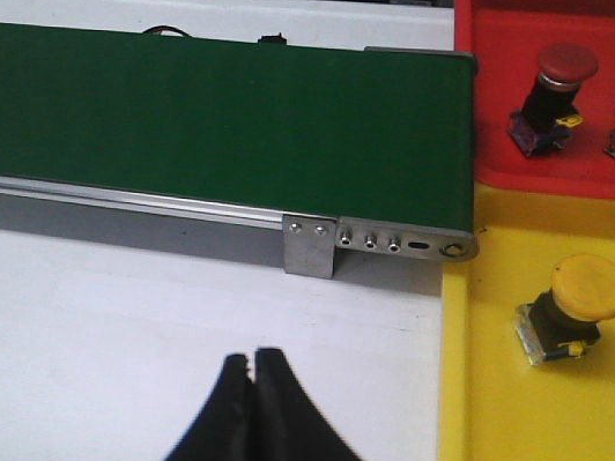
**Is the red button located at (567, 62) positioned left of the gripper? Return JSON.**
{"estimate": false}

**Is the yellow tray located at (531, 433) out of reach for the gripper fingertips if they can only go 6 inches in a straight line? Return JSON.**
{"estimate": true}

**Should the gripper move down or up in the image to line up with the red button located at (567, 62)? Return JSON.**
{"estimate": "up"}

